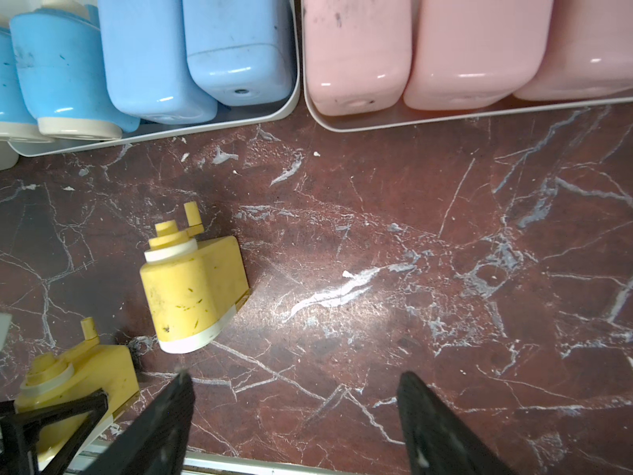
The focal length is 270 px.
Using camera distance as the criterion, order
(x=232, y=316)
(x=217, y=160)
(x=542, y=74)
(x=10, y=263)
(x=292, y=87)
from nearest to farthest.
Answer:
(x=542, y=74) → (x=292, y=87) → (x=232, y=316) → (x=217, y=160) → (x=10, y=263)

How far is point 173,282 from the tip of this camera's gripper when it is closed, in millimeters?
117

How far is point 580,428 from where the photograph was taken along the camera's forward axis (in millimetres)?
241

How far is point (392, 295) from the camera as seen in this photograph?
23.9cm

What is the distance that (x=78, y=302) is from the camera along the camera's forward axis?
0.287 metres

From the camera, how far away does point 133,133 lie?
207 millimetres

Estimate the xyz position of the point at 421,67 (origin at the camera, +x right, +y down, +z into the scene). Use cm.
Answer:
(5.1, -7.8, 13.6)

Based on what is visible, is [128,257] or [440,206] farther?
[128,257]

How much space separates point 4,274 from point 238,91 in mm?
380

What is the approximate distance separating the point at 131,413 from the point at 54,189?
25.8 cm

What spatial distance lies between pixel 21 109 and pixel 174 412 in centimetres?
23.6

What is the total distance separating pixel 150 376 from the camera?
0.959 feet

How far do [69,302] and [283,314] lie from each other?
0.260 metres

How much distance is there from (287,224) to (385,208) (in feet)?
0.278

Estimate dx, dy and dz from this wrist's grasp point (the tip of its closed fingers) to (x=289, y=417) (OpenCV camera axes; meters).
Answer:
(-0.021, 0.124, 0.181)

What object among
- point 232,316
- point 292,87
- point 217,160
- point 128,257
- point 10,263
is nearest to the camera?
point 292,87

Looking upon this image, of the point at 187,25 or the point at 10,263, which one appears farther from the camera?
the point at 10,263

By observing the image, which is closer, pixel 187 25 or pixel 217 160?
pixel 187 25

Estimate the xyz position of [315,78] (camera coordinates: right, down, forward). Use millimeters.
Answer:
(-1, -79, 140)

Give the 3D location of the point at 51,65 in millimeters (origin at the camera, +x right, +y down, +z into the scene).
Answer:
(-162, -98, 148)

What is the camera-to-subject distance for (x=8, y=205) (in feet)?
0.900

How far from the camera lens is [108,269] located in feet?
0.895

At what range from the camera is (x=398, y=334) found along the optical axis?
9.66 inches

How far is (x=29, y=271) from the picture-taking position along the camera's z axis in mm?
288

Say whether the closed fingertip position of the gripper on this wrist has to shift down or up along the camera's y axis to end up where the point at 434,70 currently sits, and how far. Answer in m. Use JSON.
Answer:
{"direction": "up", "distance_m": 0.125}

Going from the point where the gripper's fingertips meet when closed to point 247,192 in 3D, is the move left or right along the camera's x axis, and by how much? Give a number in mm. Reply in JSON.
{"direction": "left", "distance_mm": 56}

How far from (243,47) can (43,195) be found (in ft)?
0.970
